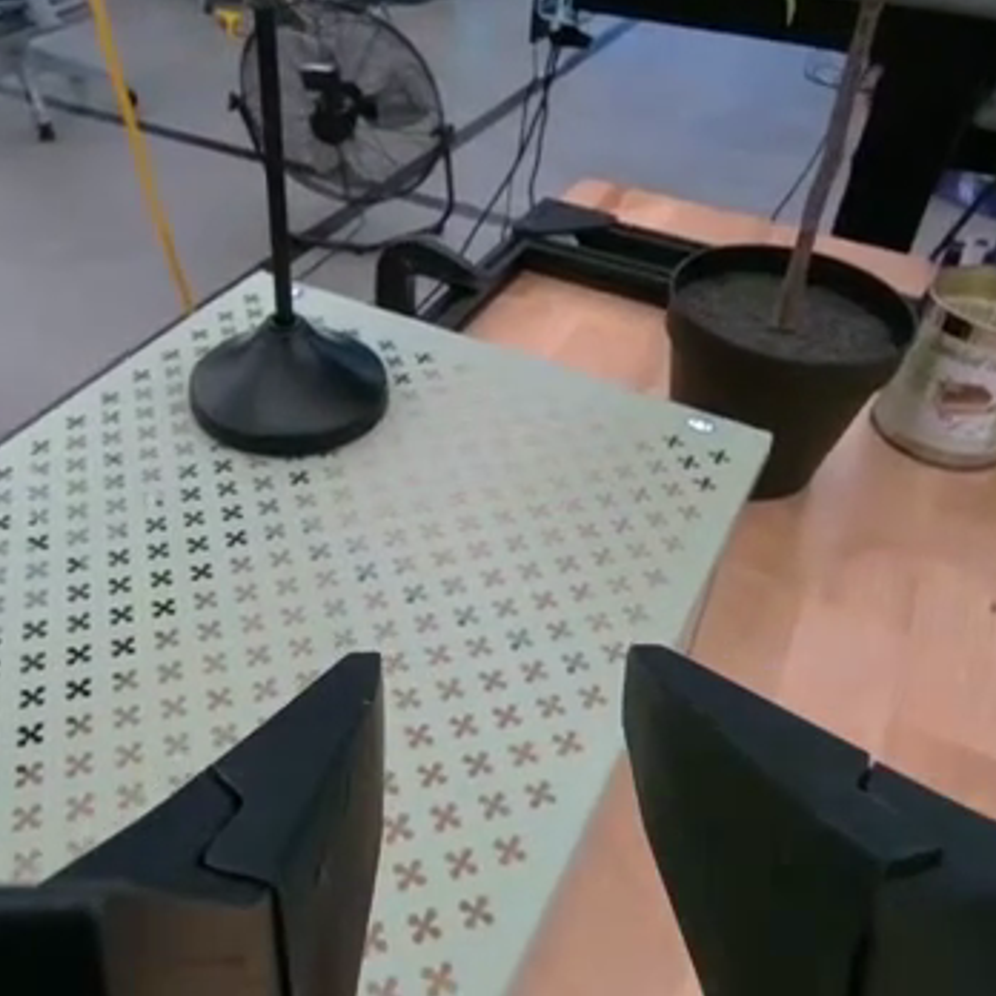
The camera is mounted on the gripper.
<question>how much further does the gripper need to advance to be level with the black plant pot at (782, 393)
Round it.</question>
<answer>0.33 meters</answer>
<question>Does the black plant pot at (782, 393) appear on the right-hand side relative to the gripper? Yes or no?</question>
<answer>Yes</answer>
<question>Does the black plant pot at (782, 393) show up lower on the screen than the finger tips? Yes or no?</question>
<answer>No</answer>
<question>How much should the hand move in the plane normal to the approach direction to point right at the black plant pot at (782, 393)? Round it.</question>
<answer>Right by 0.16 meters; down by 0.04 meters</answer>
